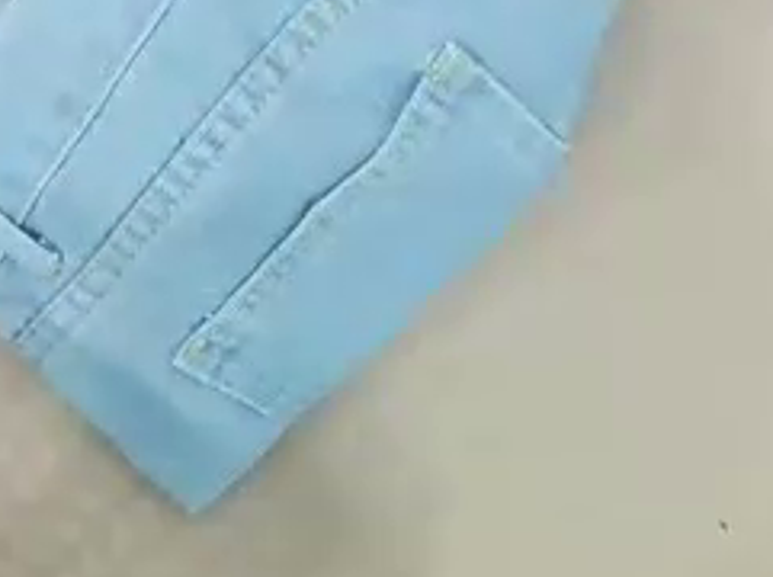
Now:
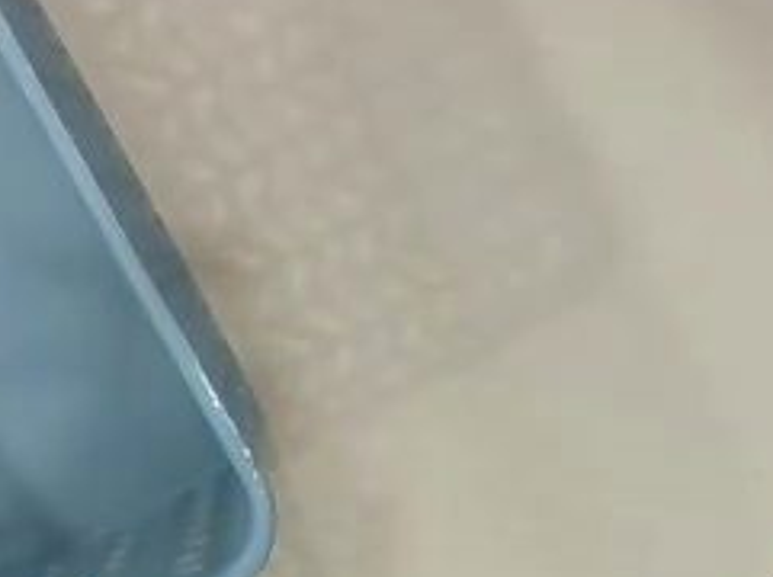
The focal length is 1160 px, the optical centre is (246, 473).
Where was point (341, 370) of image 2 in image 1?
out of view
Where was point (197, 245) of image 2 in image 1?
out of view
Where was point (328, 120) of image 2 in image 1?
[32, 455]
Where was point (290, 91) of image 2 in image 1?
out of view
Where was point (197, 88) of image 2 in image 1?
out of view
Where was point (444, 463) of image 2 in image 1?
out of view
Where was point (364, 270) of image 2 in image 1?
out of view
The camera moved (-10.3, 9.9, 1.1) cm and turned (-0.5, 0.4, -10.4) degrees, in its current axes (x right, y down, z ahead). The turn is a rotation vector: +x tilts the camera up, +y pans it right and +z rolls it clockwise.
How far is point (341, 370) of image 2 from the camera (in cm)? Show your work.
Match in image 1: out of view, so can't triangulate
Estimated depth ~ 40.6 cm
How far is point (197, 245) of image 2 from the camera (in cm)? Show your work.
Match in image 1: out of view, so can't triangulate
Estimated depth ~ 40.1 cm
